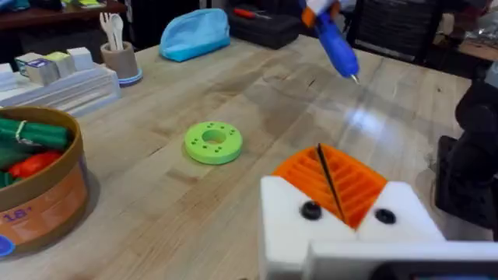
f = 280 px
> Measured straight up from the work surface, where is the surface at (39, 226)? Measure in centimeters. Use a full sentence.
The surface at (39, 226) is 3.9 cm above the work surface.
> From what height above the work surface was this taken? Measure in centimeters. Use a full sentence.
The lens's height over the work surface is 28.2 cm.
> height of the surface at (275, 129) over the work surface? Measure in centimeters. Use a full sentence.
Measured up from the work surface, the surface at (275, 129) is at 0.0 cm.
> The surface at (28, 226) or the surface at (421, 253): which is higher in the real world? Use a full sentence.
The one that's higher is the surface at (421, 253).
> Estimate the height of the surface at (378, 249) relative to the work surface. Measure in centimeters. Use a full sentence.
The surface at (378, 249) is 22.4 cm above the work surface.
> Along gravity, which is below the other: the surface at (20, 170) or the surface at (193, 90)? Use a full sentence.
The one that's lower is the surface at (193, 90).
